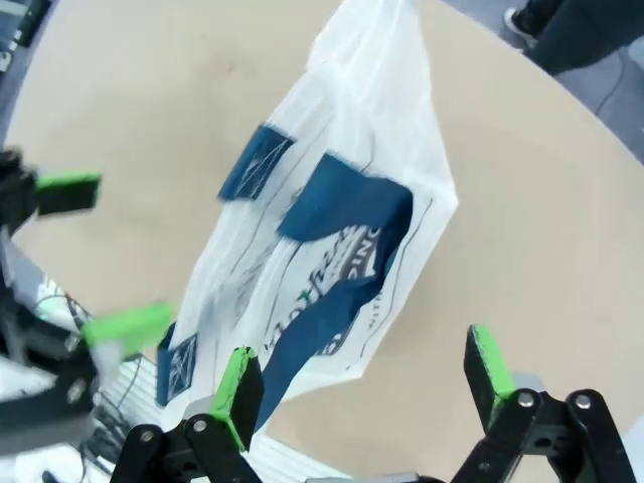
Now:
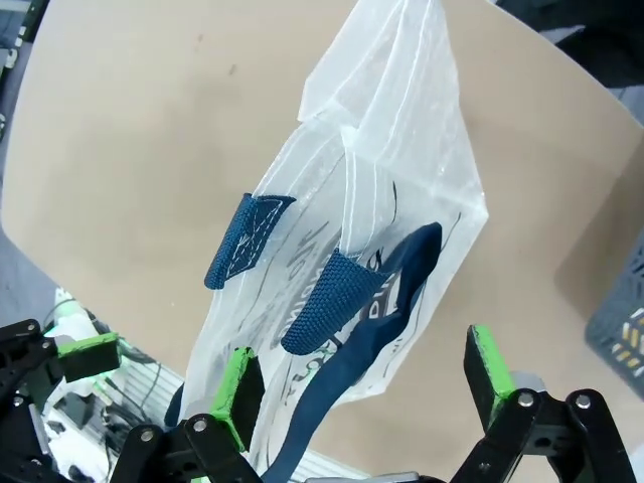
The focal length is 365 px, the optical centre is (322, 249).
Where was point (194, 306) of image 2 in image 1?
[179, 292]
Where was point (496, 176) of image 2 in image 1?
[464, 168]
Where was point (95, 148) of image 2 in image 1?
[93, 138]
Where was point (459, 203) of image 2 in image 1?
[431, 189]
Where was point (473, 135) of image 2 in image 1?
[443, 130]
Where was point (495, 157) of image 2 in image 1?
[463, 150]
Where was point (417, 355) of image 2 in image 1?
[393, 340]
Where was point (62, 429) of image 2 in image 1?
hidden
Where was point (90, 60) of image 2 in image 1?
[95, 56]
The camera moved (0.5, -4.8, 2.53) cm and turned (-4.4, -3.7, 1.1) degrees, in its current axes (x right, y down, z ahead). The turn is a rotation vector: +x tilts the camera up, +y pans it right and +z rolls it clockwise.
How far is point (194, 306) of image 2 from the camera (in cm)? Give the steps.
Match in image 1: (179, 292)
Lens distortion: too large to triangulate
Depth ≈ 43.8 cm
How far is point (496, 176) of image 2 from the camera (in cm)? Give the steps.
Match in image 1: (464, 168)
Lens distortion: too large to triangulate
Depth ≈ 32.8 cm
